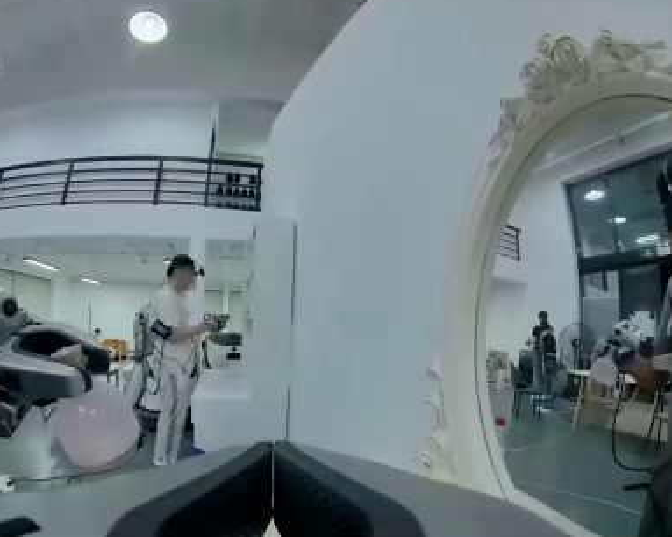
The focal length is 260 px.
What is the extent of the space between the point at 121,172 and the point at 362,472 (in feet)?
15.38

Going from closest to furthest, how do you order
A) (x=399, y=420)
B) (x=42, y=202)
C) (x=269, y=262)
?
(x=399, y=420), (x=269, y=262), (x=42, y=202)

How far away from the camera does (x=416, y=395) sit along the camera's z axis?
49.2 centimetres

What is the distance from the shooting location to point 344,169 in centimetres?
97.8

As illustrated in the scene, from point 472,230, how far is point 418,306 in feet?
0.60

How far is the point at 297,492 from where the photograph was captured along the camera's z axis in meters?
0.07

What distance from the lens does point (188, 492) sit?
5.0 cm

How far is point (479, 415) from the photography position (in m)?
0.38

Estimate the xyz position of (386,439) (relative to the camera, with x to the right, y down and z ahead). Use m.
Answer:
(0.136, 0.394, 0.553)

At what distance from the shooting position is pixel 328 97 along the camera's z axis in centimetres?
119.9

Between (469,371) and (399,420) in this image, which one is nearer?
(469,371)

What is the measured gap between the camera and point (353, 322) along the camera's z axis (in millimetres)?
813

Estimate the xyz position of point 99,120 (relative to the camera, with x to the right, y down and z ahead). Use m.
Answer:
(-3.811, -2.791, 3.251)

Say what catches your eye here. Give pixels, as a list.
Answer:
- pink container (92, 429)

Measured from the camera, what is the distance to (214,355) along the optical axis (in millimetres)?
2507

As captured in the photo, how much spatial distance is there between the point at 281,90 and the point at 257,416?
196.33 inches

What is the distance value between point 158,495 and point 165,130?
5107mm

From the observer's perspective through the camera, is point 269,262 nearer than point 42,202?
Yes
